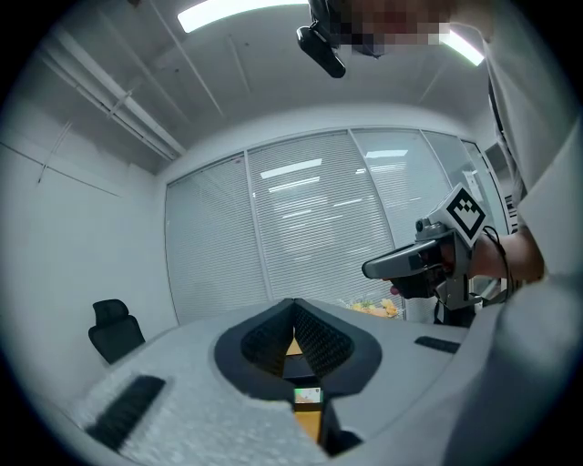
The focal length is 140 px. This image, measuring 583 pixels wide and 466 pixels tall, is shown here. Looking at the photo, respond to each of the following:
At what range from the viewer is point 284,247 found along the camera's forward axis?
1.09 m

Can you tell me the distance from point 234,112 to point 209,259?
1807 mm

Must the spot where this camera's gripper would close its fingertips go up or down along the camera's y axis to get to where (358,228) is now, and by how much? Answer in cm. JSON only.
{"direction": "up", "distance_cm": 7.8}

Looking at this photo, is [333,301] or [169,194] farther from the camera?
[169,194]

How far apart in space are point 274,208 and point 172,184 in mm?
1356

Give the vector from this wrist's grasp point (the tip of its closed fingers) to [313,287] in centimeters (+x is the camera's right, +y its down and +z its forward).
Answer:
(16.1, 37.8, 91.0)

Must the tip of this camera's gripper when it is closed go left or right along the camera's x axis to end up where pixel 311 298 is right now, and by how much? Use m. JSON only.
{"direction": "right", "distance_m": 0.140}

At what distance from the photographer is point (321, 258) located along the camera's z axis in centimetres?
104.9

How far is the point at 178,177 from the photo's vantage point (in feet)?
4.17

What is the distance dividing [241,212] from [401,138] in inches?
75.28

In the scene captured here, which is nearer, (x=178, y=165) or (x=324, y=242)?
(x=324, y=242)

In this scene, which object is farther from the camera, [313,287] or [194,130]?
[194,130]

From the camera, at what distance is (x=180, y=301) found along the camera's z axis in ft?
3.58

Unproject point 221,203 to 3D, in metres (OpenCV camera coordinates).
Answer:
(-0.658, -0.268, 1.191)

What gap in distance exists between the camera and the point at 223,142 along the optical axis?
4.229ft

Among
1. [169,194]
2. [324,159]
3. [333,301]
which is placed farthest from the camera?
[169,194]

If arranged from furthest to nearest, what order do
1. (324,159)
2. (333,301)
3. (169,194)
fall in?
(169,194) → (324,159) → (333,301)

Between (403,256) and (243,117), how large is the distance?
197.3 cm

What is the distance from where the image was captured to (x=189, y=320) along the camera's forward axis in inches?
41.62

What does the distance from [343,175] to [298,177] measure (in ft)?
1.33

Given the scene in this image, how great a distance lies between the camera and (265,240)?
1.11 metres

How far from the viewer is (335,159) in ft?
3.79

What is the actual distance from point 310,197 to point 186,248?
4.210ft

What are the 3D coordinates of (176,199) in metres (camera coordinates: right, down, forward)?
(-1.304, -0.363, 1.259)

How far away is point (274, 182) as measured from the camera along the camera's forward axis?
1173 mm

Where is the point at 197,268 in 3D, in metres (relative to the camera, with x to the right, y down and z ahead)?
(-0.893, 0.341, 1.124)

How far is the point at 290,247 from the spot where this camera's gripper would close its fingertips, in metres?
0.97
